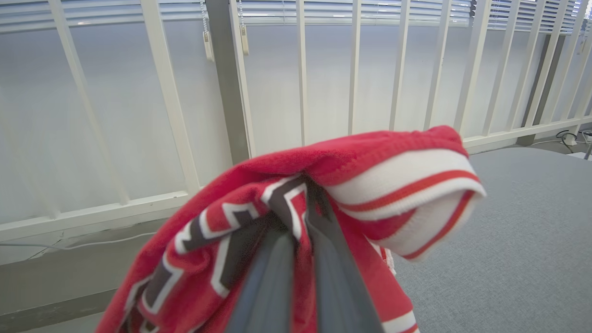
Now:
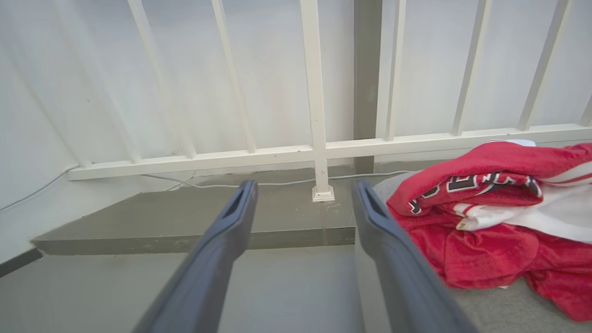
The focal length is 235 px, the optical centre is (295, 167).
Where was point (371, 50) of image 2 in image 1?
[235, 106]
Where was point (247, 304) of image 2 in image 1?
out of view
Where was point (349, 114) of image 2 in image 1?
[228, 158]
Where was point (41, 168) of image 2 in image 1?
out of view
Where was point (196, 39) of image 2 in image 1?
[59, 96]
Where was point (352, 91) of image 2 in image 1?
[227, 138]
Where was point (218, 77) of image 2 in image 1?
[87, 131]
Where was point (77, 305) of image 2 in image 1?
out of view
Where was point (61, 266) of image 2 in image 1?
out of view
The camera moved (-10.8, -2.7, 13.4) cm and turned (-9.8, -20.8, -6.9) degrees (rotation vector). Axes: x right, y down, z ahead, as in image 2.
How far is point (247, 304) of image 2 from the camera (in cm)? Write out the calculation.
Same point in image 1: out of view, so can't triangulate
Estimated depth ≈ 58.0 cm
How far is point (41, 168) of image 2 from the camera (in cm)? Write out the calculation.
Same point in image 1: out of view, so can't triangulate
Estimated depth ≈ 72.5 cm
